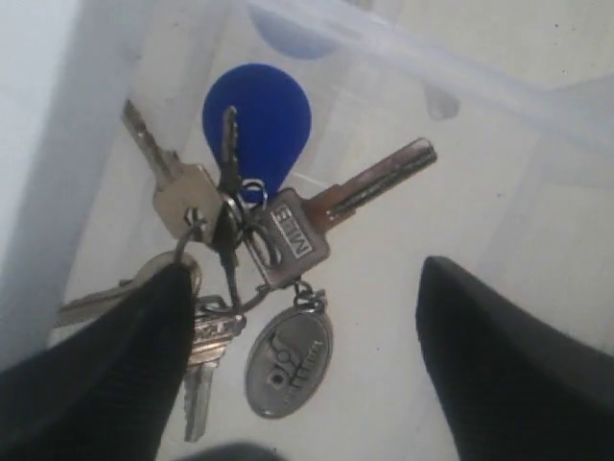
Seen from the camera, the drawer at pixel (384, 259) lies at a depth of 27.9 cm.
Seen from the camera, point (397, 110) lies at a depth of 27.3 cm.
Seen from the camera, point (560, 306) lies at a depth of 26.4 cm.
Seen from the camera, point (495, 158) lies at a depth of 26.6 cm.
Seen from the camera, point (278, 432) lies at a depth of 28.9 cm.
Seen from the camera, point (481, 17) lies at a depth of 26.3 cm.
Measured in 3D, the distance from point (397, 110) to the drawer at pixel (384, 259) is 8.7 cm.
